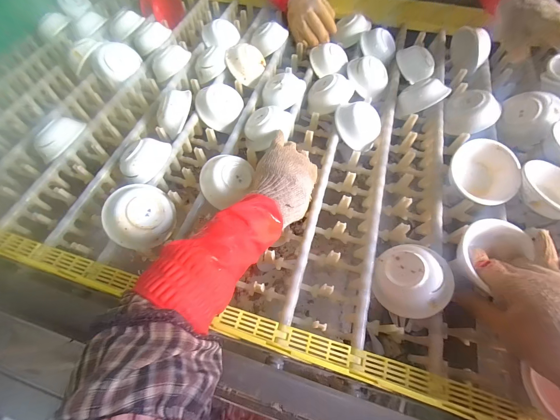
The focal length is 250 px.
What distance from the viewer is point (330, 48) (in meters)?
0.597

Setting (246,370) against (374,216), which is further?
(374,216)

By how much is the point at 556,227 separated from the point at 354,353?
43.2cm

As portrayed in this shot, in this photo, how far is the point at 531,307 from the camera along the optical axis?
11.27 inches

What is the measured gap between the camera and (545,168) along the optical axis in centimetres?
44.5

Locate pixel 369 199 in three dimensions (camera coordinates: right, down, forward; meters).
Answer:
(0.168, -0.020, 0.469)

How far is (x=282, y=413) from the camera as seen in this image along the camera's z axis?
29.2 centimetres

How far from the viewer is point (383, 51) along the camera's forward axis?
615 mm

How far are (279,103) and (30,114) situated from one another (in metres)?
0.602

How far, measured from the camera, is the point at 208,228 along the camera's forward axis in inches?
12.52

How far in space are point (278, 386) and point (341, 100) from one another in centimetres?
53.8

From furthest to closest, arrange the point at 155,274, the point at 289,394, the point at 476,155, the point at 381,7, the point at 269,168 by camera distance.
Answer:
the point at 381,7
the point at 476,155
the point at 269,168
the point at 289,394
the point at 155,274

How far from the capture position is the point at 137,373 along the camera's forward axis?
7.33 inches

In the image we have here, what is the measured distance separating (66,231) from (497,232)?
0.706 metres

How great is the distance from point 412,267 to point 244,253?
244 millimetres

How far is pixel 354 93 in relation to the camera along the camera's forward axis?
0.572 metres

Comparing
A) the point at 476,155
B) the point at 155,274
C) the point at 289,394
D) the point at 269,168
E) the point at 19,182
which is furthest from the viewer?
the point at 19,182

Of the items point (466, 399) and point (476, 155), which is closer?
point (466, 399)

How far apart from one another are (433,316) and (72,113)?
84.7cm

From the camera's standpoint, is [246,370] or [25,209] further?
[25,209]

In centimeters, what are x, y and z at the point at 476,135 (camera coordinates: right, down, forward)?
(42.1, -15.9, 53.7)

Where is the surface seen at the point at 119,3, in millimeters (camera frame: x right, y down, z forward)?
(-520, -669, 809)

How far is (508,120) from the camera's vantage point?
0.513 meters
